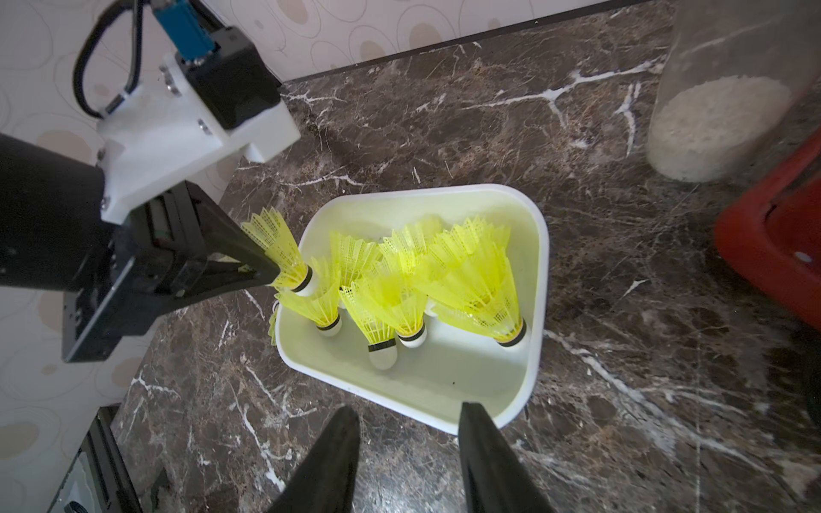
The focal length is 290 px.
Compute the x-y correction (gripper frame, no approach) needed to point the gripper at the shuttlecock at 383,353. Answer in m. Left 0.025 m, down 0.106 m
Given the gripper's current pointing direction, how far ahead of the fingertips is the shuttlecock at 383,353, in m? 0.136 m
